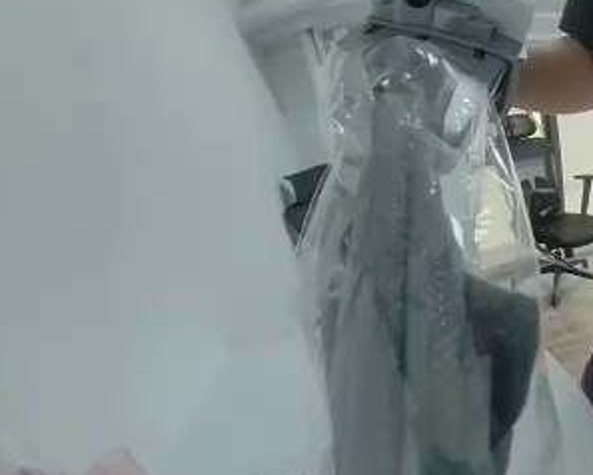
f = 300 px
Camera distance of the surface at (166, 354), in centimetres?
Looks like 51.2cm.

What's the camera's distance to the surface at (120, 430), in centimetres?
Depth: 35.7cm.

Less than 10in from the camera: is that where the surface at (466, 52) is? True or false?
True.

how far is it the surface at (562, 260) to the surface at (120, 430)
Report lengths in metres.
2.412m or so.

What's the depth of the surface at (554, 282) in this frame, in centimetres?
160.9cm.

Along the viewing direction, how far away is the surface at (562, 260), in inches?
Estimated at 62.3in.

